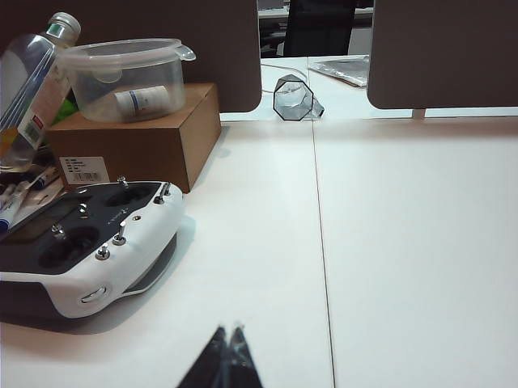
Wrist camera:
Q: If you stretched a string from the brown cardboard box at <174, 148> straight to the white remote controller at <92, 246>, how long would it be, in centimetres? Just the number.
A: 19.3
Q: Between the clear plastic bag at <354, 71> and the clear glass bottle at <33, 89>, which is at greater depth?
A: clear plastic bag
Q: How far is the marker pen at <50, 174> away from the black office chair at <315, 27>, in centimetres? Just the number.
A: 222.8
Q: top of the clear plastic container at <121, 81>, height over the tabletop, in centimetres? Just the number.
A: 17.3
